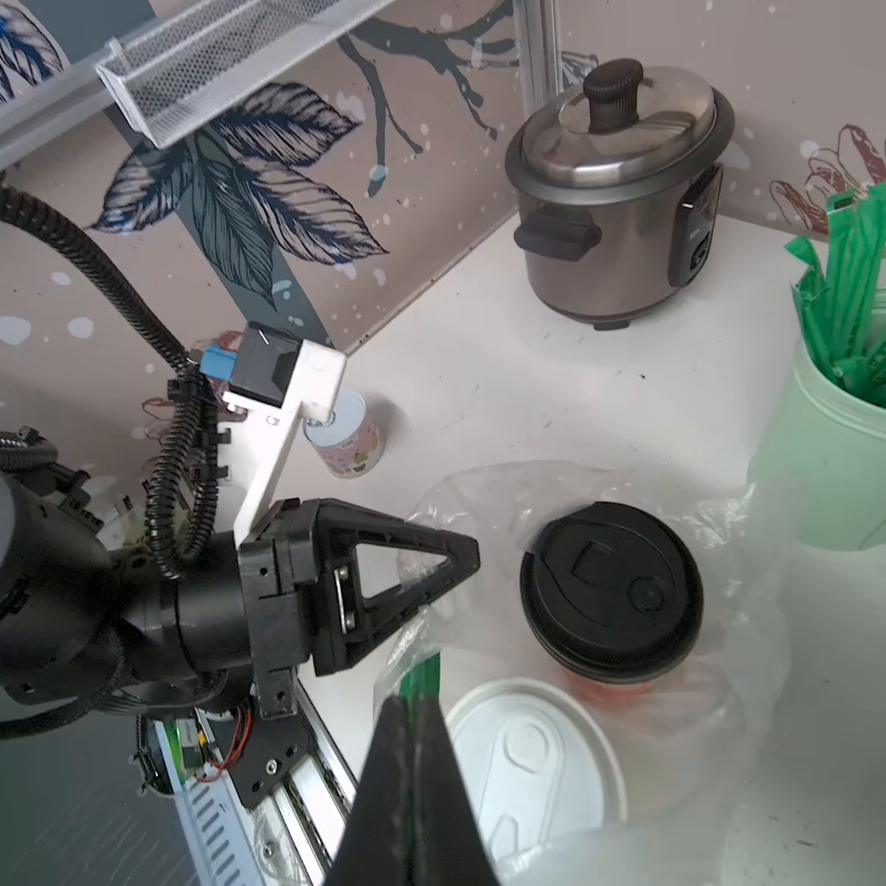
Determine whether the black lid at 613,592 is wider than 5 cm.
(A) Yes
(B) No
(A) Yes
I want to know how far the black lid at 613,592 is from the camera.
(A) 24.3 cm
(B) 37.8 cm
(A) 24.3 cm
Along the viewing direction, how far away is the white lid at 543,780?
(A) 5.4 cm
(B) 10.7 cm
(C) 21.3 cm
(C) 21.3 cm
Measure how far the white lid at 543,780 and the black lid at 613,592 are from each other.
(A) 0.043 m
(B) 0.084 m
(B) 0.084 m
